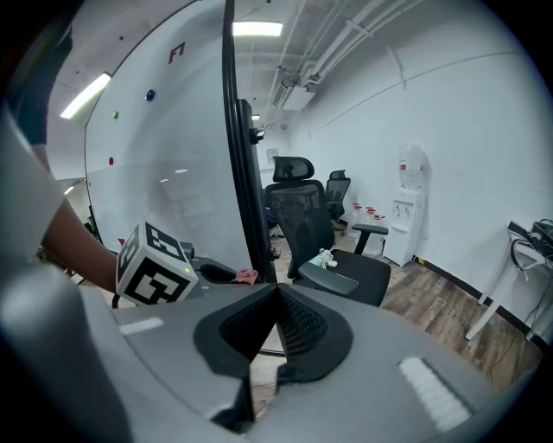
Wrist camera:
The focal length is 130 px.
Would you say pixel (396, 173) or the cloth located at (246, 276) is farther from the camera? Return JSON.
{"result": "pixel (396, 173)"}
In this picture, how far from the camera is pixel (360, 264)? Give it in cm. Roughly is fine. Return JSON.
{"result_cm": 78}
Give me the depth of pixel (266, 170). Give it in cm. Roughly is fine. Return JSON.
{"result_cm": 455}
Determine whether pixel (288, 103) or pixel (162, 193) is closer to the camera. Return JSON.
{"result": "pixel (162, 193)"}
